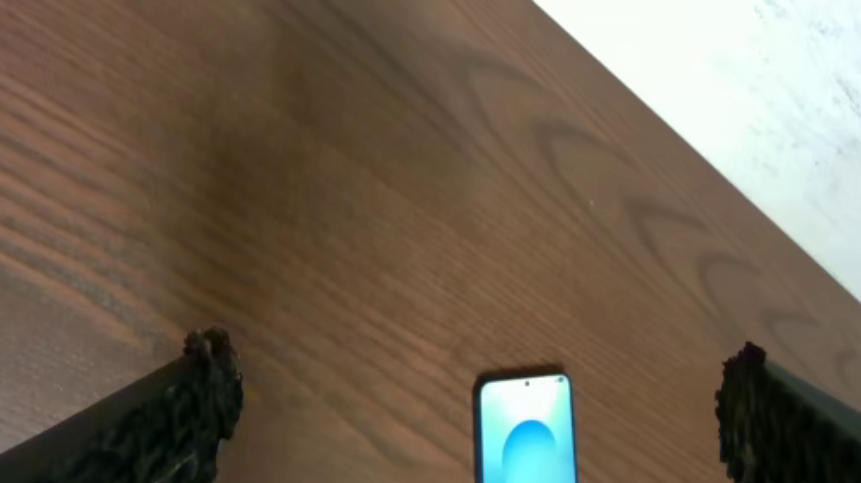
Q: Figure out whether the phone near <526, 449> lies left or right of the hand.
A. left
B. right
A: B
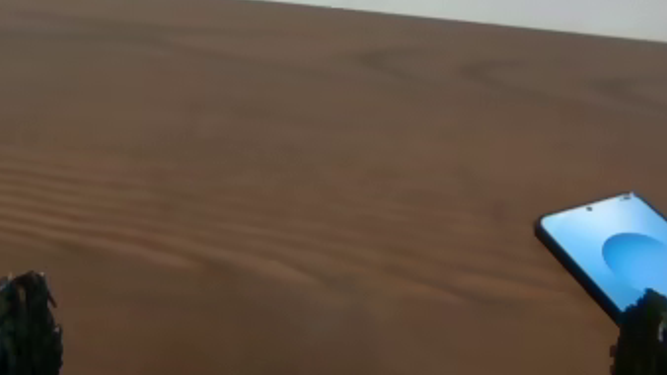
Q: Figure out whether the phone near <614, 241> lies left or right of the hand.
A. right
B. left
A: A
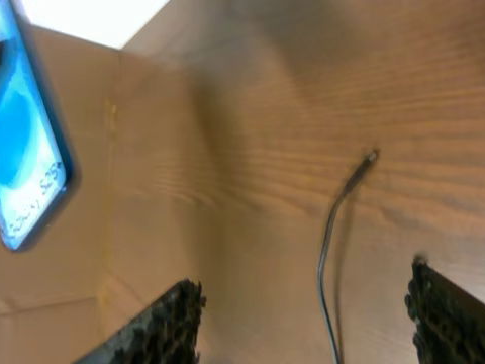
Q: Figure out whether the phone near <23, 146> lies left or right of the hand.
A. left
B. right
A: A
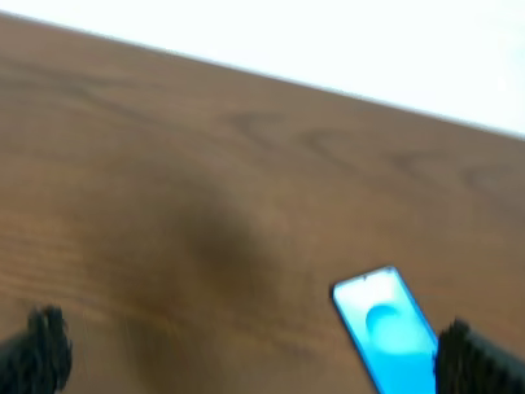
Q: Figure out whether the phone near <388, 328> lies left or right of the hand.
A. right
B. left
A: A
